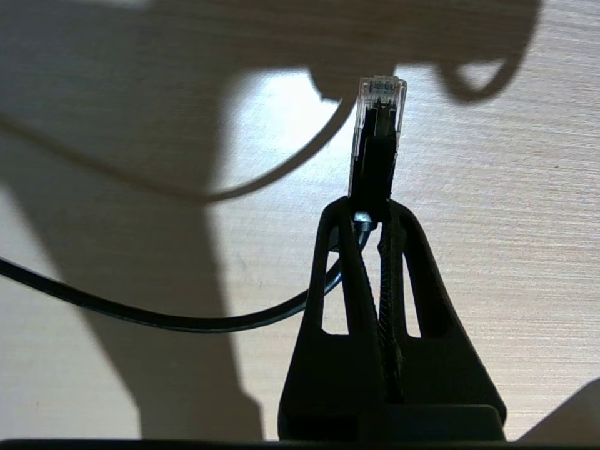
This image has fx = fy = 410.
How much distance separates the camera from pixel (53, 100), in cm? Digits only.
15.0
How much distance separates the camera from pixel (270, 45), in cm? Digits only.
13.7
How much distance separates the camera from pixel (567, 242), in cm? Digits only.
19.0
